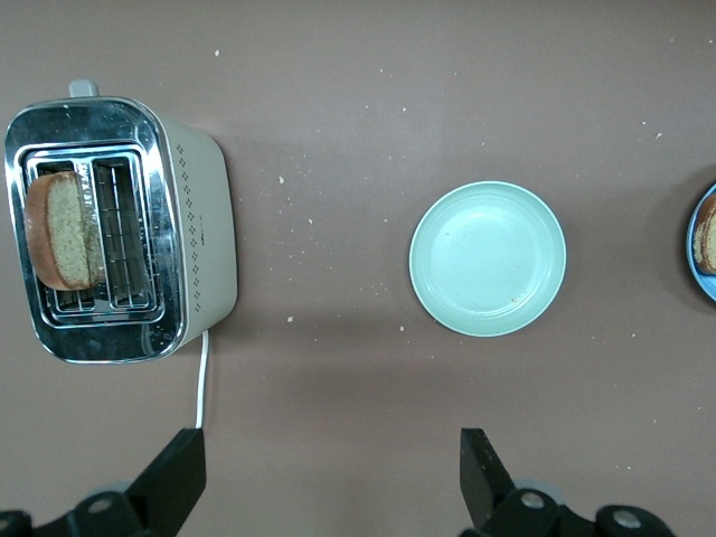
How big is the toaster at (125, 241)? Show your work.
True size ~ 24.1 cm
Edges: (105, 97), (142, 359)
Apparent size = sqrt((142 - 105)**2 + (359 - 97)**2) = 265 px
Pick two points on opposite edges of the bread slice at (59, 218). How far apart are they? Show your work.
True size ~ 9.8 cm
Edges: (53, 175), (70, 290)
Apparent size = sqrt((70 - 53)**2 + (290 - 175)**2) = 116 px
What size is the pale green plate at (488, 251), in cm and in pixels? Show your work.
True size ~ 20.0 cm
Edges: (487, 181), (487, 336)
Apparent size = 336 - 181 = 155 px
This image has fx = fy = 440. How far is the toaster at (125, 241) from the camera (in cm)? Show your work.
Distance = focal length * true size / apparent size = 440 * 24.1 / 265 = 40.0 cm
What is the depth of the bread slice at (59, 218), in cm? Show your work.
Distance = focal length * true size / apparent size = 440 * 9.8 / 116 = 37.2 cm
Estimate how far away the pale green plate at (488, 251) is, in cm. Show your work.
Distance = focal length * true size / apparent size = 440 * 20.0 / 155 = 56.8 cm
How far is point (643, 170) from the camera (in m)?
0.551
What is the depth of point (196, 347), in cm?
59.7
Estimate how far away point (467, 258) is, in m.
0.566
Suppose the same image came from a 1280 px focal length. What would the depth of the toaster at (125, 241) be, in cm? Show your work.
Distance = focal length * true size / apparent size = 1280 * 24.1 / 265 = 116.4 cm
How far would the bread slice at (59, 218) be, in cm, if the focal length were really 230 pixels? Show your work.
Distance = focal length * true size / apparent size = 230 * 9.8 / 116 = 19.4 cm
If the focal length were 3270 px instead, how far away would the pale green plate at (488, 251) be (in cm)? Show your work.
Distance = focal length * true size / apparent size = 3270 * 20.0 / 155 = 421.9 cm
